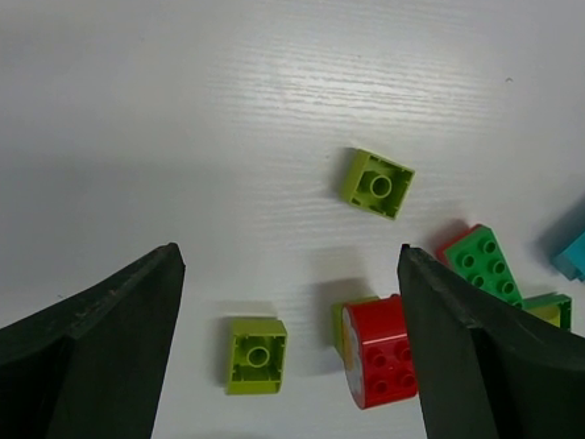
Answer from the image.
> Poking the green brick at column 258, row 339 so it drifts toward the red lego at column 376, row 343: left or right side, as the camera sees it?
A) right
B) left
B
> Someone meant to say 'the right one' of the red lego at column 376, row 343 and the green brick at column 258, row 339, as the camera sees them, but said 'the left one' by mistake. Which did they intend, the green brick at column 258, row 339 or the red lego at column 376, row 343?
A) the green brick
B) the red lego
B
